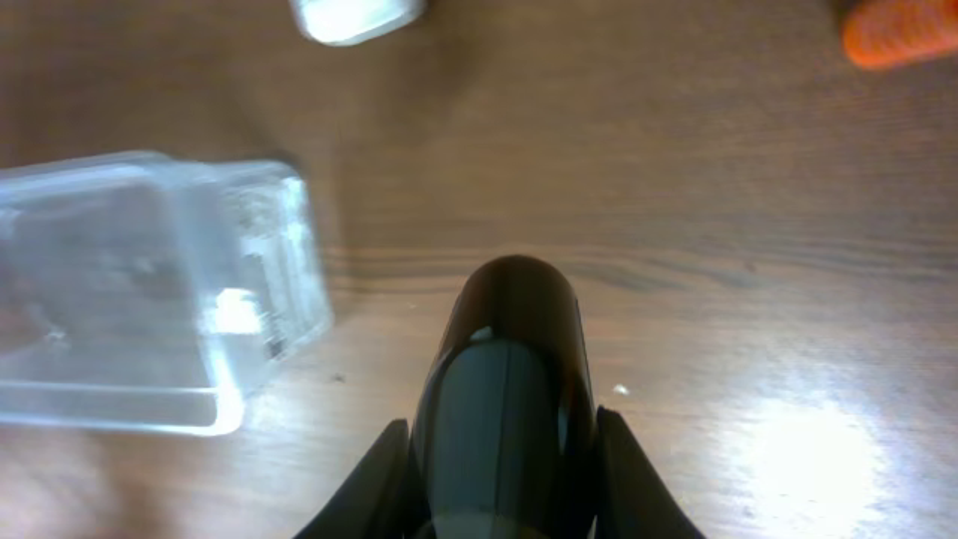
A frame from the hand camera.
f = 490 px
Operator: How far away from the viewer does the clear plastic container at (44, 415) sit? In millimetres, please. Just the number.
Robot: 279
